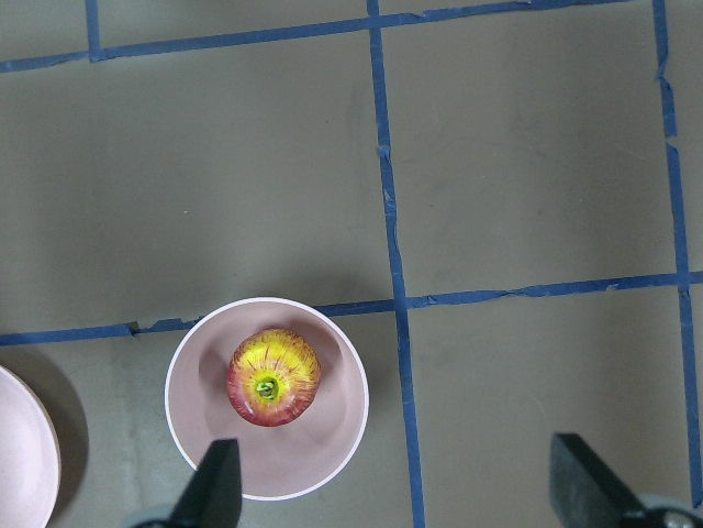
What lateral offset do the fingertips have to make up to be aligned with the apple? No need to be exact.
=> left by 3 in
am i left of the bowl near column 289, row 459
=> no
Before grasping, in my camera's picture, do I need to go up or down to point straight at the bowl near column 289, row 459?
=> down
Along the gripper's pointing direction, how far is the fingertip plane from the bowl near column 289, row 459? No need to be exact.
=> 9 in
